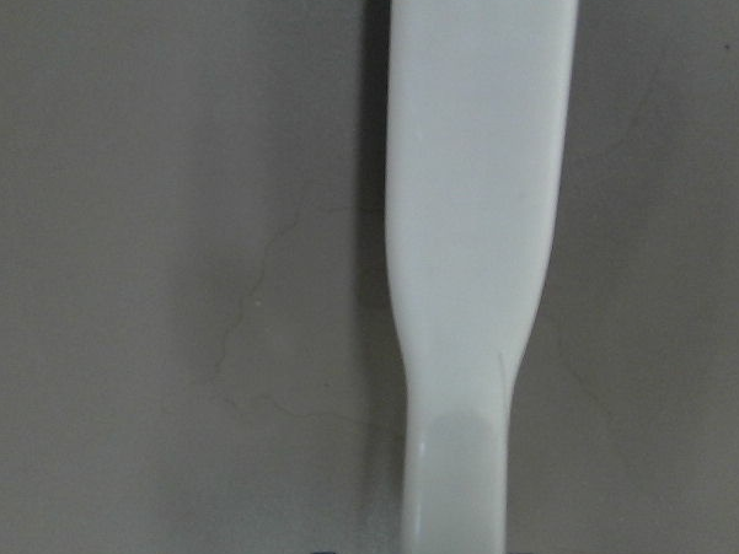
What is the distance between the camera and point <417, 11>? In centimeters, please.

14.0 cm from the camera.

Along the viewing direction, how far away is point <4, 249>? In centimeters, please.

18.7 cm from the camera.

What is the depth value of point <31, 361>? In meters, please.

It's 0.193 m away.

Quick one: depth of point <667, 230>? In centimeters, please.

It's 17.9 cm away.

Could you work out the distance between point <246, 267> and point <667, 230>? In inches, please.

Roughly 5.3 in in a straight line.

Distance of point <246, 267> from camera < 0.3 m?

yes

